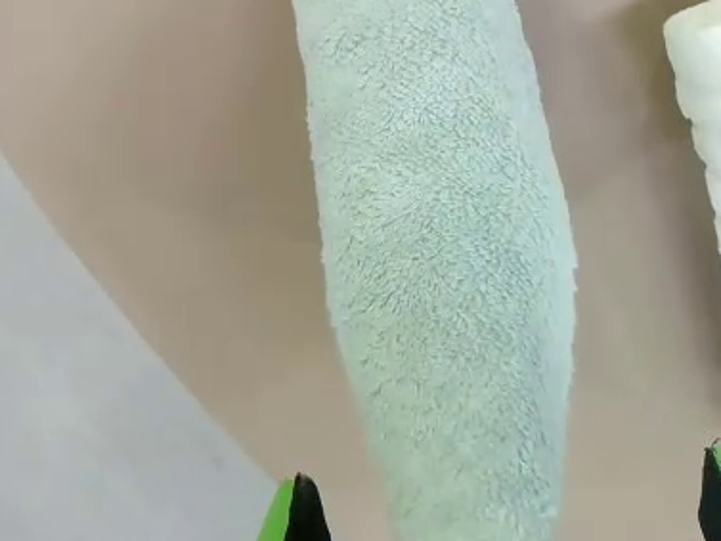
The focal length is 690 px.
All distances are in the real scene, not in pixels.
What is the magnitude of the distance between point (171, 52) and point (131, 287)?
94 millimetres

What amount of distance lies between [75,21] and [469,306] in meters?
0.197

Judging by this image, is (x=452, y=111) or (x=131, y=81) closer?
(x=452, y=111)

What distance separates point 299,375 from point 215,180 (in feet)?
0.298

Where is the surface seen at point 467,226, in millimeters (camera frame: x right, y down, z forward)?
(20, -8, 127)

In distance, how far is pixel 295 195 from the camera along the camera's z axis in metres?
0.265

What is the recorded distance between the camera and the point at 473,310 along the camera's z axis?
0.396 ft

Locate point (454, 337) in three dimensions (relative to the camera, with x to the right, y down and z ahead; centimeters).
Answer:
(1.6, 1.2, 11.9)

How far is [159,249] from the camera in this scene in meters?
0.268

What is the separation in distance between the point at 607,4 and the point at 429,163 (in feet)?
0.526

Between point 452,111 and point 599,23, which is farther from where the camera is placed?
point 599,23

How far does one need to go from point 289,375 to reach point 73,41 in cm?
16.2

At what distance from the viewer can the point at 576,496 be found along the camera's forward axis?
0.334 metres

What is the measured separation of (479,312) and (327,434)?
201 mm

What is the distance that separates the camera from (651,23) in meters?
0.244

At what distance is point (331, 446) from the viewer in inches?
12.19

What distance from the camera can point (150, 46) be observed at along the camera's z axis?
0.241 meters

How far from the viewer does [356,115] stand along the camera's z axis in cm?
14.1

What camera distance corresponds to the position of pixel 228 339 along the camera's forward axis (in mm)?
285

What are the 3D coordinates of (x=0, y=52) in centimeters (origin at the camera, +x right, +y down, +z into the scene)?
(-13.9, -8.3, 23.4)
